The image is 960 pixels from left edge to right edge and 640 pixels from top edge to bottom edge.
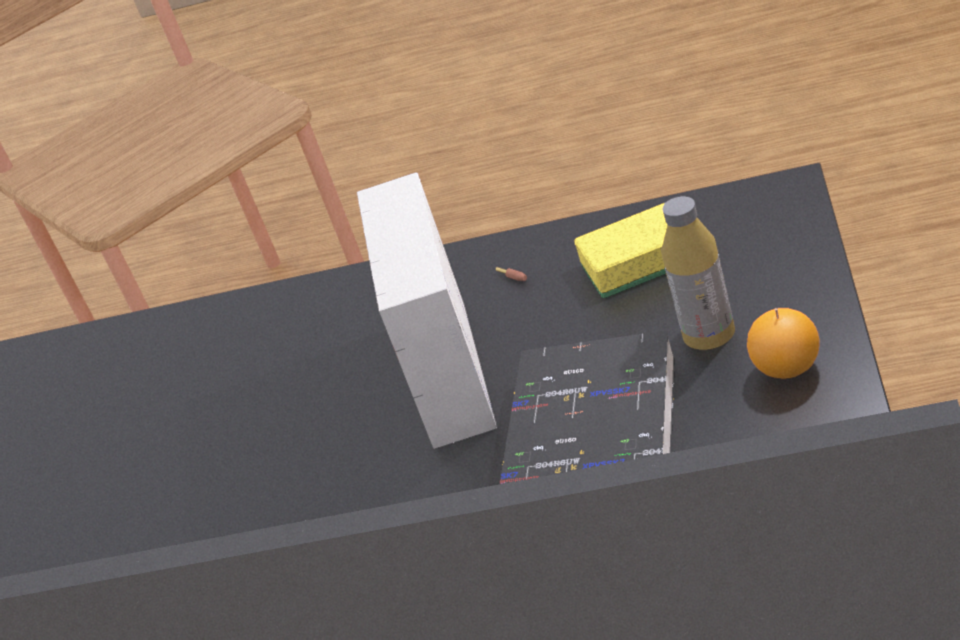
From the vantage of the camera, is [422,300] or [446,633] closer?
[446,633]

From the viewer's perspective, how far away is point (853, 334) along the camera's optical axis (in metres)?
1.441

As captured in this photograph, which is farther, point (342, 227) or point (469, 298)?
point (342, 227)

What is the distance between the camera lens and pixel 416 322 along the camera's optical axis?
4.570ft

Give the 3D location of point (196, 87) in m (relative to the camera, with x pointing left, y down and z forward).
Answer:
(0.496, -0.407, 2.709)

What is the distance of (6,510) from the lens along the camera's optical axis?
5.211 ft

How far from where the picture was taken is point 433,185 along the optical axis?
3.142 meters

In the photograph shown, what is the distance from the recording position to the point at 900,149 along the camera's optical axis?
278.6 cm

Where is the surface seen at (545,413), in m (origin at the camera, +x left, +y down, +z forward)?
(-0.060, 0.086, 1.420)

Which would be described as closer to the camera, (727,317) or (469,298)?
(727,317)

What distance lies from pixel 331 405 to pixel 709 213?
17.87 inches

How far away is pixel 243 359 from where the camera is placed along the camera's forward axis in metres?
1.687

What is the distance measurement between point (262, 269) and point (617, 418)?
1779 millimetres

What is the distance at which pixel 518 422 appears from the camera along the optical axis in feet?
4.661

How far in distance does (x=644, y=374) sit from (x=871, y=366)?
0.204 meters

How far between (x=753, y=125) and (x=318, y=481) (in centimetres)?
173.1

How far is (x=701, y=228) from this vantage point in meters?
1.423
